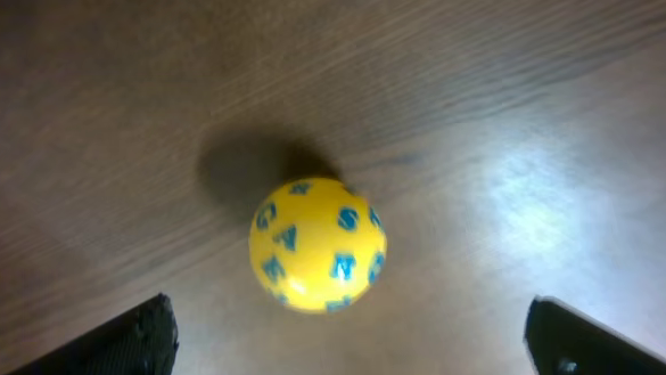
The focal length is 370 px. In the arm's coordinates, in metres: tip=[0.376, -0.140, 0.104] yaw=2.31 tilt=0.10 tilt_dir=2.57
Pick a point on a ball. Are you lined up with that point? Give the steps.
Ball: at (317, 231)
Spot straight below the gripper: (338, 198)
Gap right in the picture ~ -0.009 m
Gap up in the picture ~ -0.009 m
Picture right, in the arm's axes = (cos(yaw), sin(yaw)) = (cos(2.31), sin(2.31)) = (-0.674, 0.739)
Picture up, in the arm's axes = (-sin(yaw), cos(yaw)) = (-0.739, -0.674)
Move = gap right * picture right + gap up * picture up = -0.009 * (-0.674, 0.739) + (-0.009) * (-0.739, -0.674) = (0.013, -0.001) m
New position = tip + move = (0.376, -0.140) + (0.013, -0.001) = (0.389, -0.141) m
Distance to move = sqrt(0.013**2 + (-0.001)**2) = 0.013 m
Lined up (within 0.02 m)? 0.013 < 0.02, so yes
